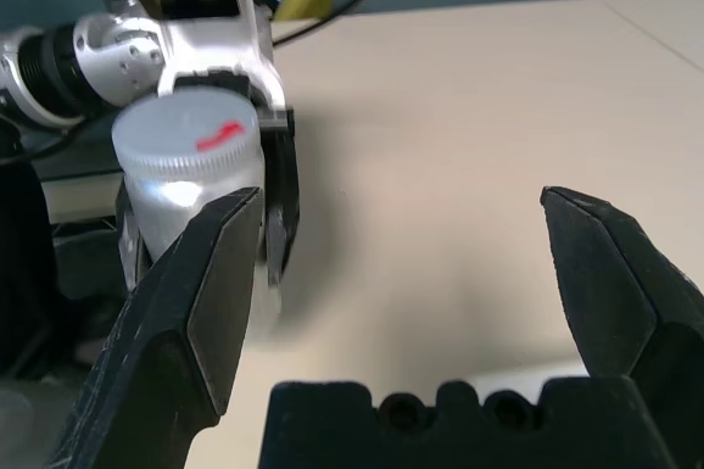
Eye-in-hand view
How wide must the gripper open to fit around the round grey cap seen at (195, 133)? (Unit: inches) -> It measures about 2.1 in.
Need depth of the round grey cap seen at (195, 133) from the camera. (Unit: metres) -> Approximately 0.183 m.
